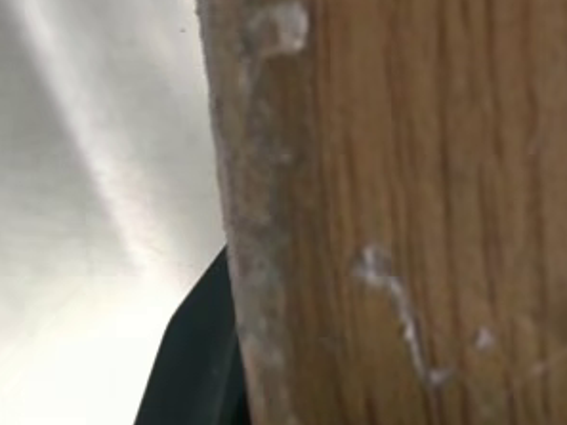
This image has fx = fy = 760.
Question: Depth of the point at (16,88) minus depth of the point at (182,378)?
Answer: 12.0 centimetres

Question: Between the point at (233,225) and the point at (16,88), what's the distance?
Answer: 14.6 centimetres

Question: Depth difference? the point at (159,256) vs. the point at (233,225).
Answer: 15.1 centimetres

